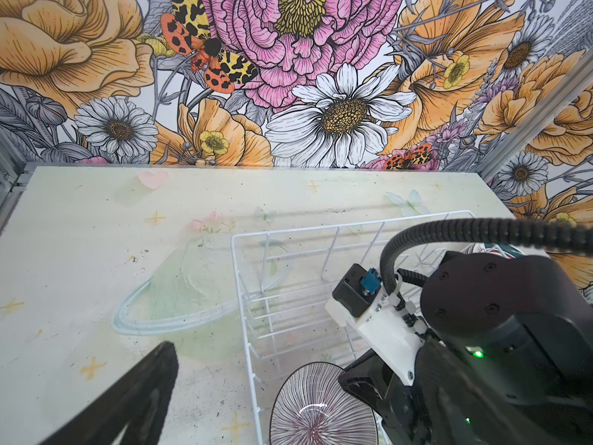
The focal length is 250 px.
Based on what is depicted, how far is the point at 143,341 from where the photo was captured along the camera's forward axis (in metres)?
0.336

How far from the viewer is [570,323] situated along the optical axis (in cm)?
10.4

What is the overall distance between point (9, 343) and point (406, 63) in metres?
0.730

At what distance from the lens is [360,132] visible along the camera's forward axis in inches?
23.26

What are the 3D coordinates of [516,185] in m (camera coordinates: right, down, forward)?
(0.667, -0.106, 0.742)

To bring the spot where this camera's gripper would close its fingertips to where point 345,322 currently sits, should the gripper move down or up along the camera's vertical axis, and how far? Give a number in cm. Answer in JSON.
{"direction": "down", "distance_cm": 3.5}

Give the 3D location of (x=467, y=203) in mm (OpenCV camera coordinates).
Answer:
(469, -50, 678)

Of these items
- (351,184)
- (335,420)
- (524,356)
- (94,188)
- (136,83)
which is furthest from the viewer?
(351,184)

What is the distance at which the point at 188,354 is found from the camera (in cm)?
33.8

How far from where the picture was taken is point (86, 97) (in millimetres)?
415

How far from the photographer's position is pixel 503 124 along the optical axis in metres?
0.686

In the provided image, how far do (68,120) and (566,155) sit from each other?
3.661 ft

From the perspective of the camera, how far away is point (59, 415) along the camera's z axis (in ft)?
0.921

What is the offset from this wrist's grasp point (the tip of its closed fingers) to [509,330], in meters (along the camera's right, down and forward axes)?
(0.098, -0.001, 0.020)

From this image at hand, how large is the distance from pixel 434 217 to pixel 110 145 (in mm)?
722

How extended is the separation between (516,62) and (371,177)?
38.8 centimetres

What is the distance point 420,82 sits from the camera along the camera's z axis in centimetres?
52.6

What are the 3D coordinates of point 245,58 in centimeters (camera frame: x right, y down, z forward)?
(-8.7, -26.2, 42.0)

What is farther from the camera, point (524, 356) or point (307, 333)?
point (307, 333)

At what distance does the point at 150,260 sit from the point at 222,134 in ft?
0.882

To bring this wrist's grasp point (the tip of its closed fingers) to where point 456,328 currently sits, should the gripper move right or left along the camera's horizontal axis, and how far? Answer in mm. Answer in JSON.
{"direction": "right", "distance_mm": 83}

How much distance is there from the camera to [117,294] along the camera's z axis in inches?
14.17

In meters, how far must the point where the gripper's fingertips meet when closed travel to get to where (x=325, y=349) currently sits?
0.316

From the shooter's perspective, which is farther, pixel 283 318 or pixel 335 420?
pixel 283 318

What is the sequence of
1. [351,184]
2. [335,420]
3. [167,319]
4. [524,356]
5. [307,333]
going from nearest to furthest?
[524,356] < [335,420] < [167,319] < [307,333] < [351,184]

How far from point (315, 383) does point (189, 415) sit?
153mm

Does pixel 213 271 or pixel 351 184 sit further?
pixel 351 184
